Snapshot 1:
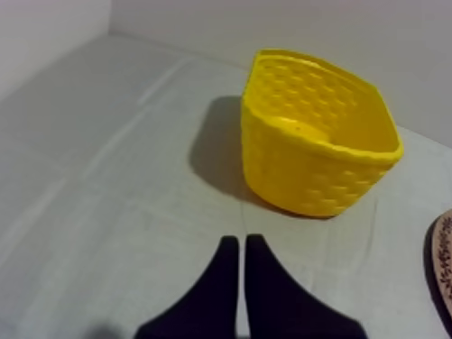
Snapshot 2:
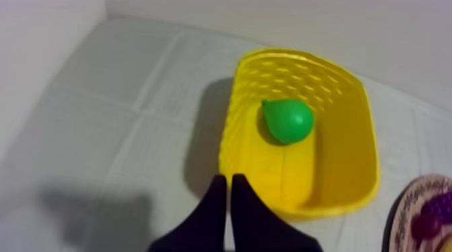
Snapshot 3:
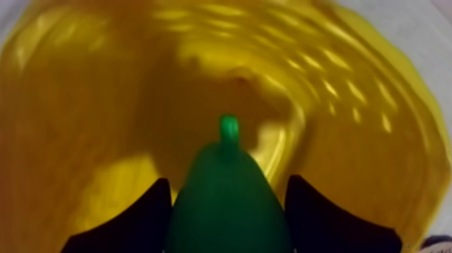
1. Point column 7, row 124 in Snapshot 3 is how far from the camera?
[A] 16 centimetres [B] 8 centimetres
[B]
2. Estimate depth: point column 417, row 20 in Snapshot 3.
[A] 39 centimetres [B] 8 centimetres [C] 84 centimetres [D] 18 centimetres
[D]
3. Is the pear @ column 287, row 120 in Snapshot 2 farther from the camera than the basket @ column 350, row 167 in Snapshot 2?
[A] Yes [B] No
[A]
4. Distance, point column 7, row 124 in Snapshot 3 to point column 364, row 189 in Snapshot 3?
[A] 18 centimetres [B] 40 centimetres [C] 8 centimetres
[A]
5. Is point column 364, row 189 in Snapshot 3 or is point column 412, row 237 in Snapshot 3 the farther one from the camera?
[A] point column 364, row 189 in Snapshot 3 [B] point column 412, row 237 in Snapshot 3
[A]
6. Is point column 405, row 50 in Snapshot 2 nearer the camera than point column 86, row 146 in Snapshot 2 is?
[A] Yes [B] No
[B]
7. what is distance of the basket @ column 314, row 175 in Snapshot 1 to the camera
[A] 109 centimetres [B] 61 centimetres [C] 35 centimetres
[C]
